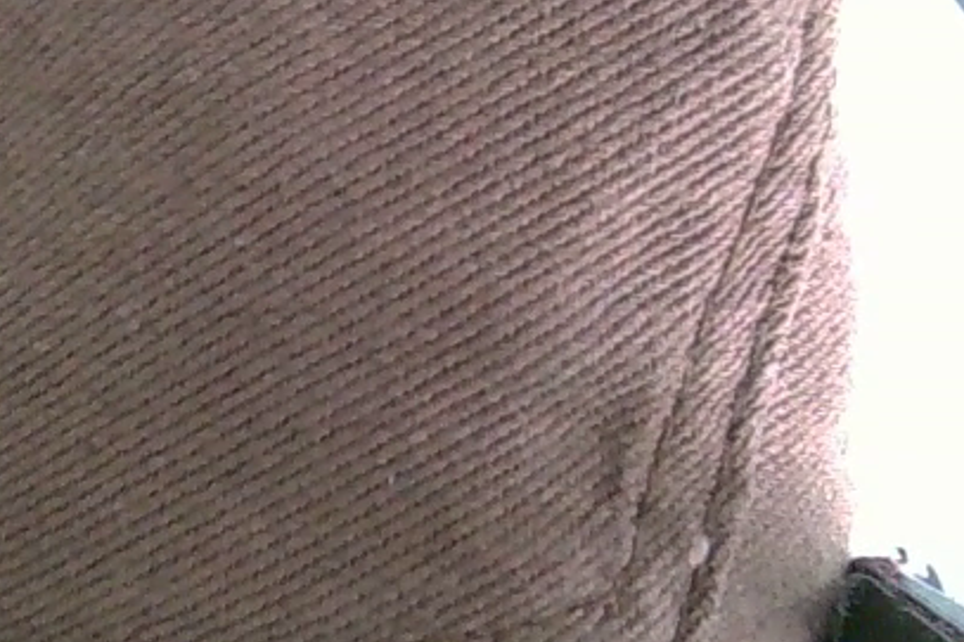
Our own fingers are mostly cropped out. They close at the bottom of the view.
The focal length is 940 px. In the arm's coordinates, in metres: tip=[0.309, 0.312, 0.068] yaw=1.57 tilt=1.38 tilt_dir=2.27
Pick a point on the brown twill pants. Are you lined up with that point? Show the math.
Brown twill pants: at (304, 230)
Where the gripper would land if lowered vertically: (376, 618)
Gap right in the picture: about -0.024 m
Gap up in the picture: about 0.035 m
Picture right, in the arm's axes = (cos(yaw), sin(yaw)) = (cos(1.57), sin(1.57)) = (0.001, 1.000)
Picture up, in the arm's axes = (-sin(yaw), cos(yaw)) = (-1.000, 0.001)
Move = gap right * picture right + gap up * picture up = -0.024 * (0.001, 1.000) + 0.035 * (-1.000, 0.001) = (-0.035, -0.024) m
New position = tip + move = (0.309, 0.312) + (-0.035, -0.024) = (0.274, 0.288) m
Distance to move = sqrt((-0.035)^2 + (-0.024)^2) = 0.042 m
Lined up (within 0.02 m)? 0.042 >= 0.02, so no
